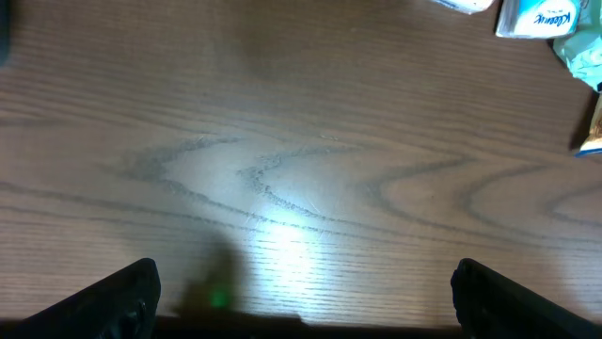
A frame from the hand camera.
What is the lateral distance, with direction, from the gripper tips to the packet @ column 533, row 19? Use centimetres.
Roughly 17.6 cm to the right.
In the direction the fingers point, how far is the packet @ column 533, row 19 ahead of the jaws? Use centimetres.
Roughly 18.7 cm ahead of the tips.
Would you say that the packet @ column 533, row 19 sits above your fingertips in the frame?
Yes.
